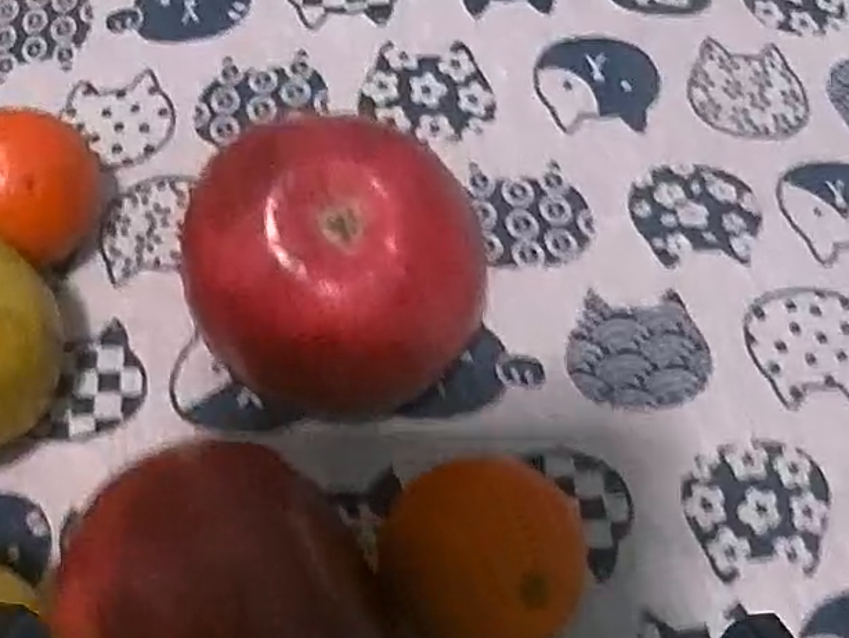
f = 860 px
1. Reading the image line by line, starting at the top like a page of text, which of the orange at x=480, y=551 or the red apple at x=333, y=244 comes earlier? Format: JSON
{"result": "the red apple"}
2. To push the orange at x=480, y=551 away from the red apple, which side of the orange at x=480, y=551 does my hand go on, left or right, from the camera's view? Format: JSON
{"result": "left"}
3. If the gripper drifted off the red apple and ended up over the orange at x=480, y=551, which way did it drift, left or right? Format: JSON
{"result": "right"}
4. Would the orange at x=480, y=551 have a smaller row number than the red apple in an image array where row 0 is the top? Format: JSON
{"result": "no"}
